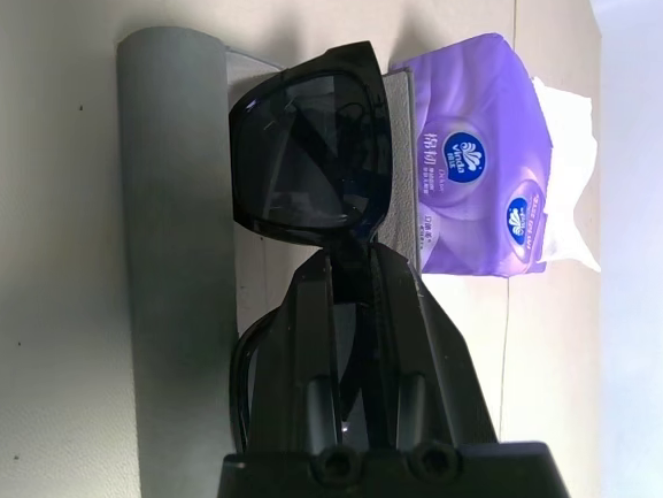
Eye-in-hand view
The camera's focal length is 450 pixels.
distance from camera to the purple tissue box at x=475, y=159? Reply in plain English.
Along the camera's viewing axis, the purple tissue box at x=475, y=159 is 9.1 in out.
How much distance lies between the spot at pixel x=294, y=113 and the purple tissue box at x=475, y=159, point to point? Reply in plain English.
Going straight from the spot at pixel x=294, y=113 to the purple tissue box at x=475, y=159 covers 5.1 in.
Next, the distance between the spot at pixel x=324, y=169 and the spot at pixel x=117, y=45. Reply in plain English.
The vector from the spot at pixel x=324, y=169 to the spot at pixel x=117, y=45 has a length of 2.8 in.
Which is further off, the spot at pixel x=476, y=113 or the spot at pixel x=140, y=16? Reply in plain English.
Between the spot at pixel x=476, y=113 and the spot at pixel x=140, y=16, the object deeper in the scene is the spot at pixel x=476, y=113.
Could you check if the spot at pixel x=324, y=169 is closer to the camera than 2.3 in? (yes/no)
No.
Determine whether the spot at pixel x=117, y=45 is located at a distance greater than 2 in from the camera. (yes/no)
Yes.
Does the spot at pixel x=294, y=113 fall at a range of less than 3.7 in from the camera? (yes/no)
No.
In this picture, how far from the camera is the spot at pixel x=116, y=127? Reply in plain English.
The spot at pixel x=116, y=127 is at a depth of 5.1 in.
